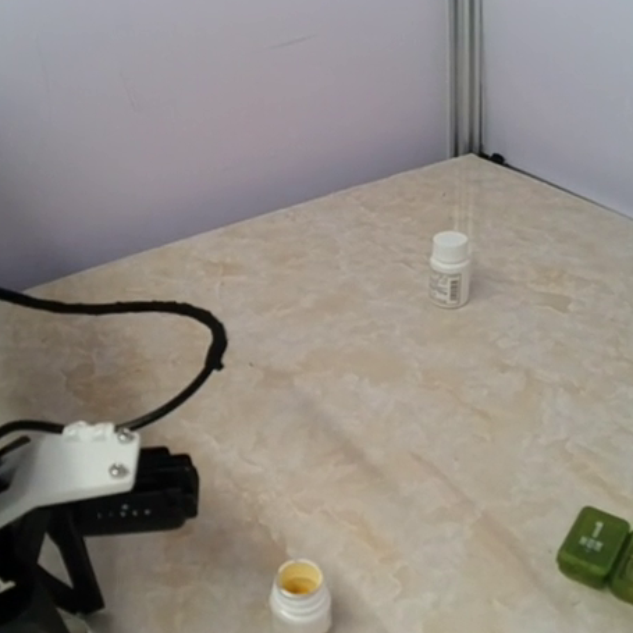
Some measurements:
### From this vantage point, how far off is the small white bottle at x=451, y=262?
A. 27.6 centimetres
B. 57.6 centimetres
B

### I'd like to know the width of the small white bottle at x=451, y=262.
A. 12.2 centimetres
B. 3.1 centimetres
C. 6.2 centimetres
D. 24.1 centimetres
B

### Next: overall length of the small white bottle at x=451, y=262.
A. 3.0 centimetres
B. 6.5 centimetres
B

